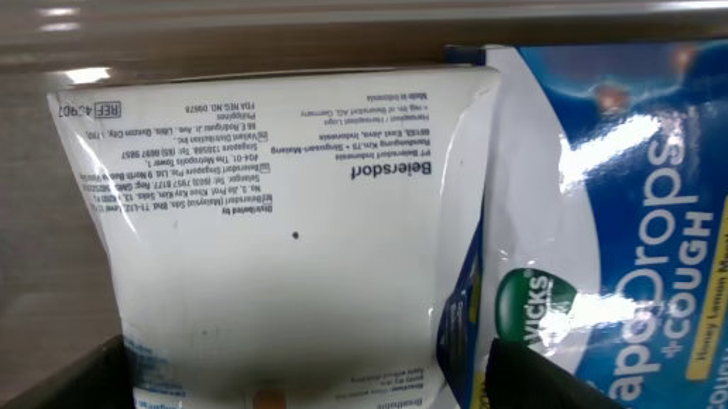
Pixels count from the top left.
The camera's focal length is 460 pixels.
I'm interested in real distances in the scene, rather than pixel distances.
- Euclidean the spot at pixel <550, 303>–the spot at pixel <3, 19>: 14.6 cm
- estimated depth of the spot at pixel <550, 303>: 10.0 cm
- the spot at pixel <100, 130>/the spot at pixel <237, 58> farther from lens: The spot at pixel <237, 58>
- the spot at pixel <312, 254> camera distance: 8.3 cm
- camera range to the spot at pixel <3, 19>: 10.5 cm
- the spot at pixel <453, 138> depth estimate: 8.2 cm
